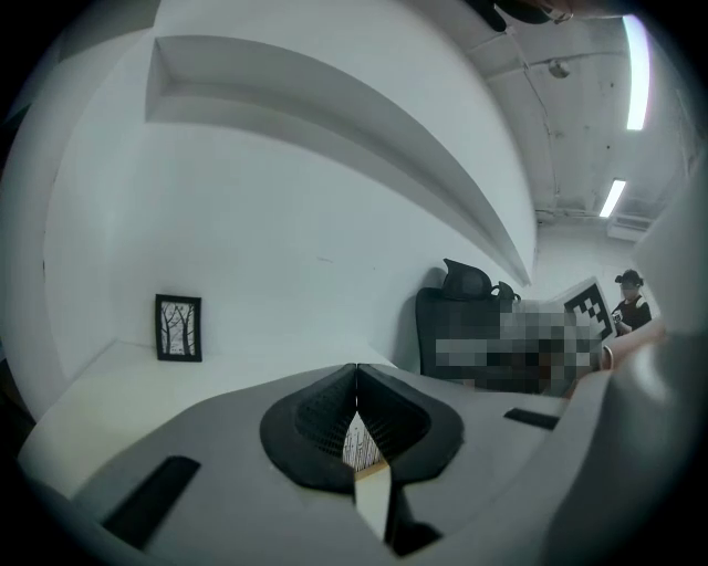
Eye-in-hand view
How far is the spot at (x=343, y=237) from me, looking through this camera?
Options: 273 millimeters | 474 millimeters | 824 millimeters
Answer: 474 millimeters
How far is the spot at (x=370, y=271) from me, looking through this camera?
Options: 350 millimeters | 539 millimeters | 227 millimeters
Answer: 539 millimeters
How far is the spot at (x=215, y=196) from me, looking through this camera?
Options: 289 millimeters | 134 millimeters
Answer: 289 millimeters
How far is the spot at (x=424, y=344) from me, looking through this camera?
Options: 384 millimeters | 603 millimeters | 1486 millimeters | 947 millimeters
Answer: 603 millimeters
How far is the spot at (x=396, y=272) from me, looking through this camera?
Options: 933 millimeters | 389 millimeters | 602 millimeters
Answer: 602 millimeters
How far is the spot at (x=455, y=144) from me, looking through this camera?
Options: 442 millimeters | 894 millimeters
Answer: 442 millimeters
